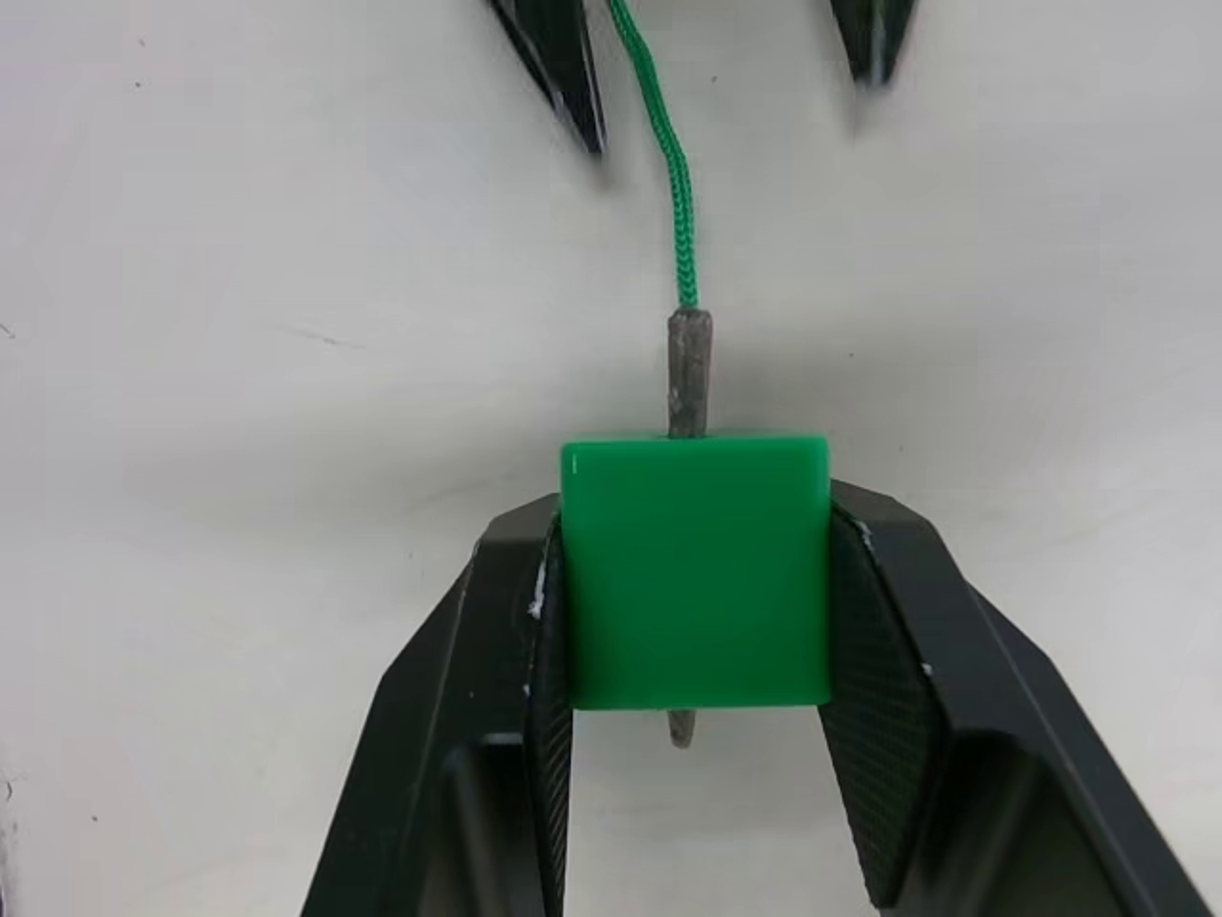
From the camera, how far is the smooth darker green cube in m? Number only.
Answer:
0.080
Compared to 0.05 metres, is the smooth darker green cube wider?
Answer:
no
